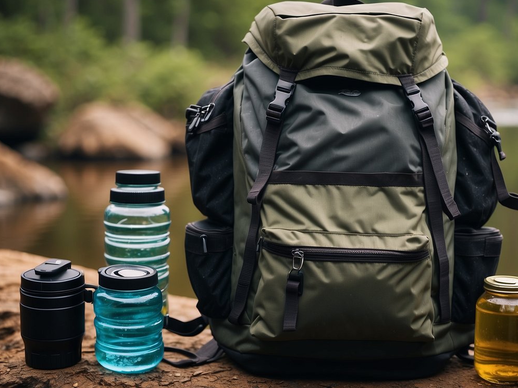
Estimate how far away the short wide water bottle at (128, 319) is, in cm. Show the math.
Edges: (126, 264), (130, 373)
Real size ~ 35.1 cm
Apparent size = sqrt((130 - 126)**2 + (373 - 264)**2) = 109 px
Focal length ~ 630 px
Depth = focal length * real size / apparent size = 630 * 35.1 / 109 = 202.9 cm
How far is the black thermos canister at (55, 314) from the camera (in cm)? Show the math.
Edges: (55, 258), (55, 369)
Real size ~ 34.4 cm
Apparent size = 369 - 258 = 111 px
Depth = focal length * real size / apparent size = 630 * 34.4 / 111 = 195.2 cm
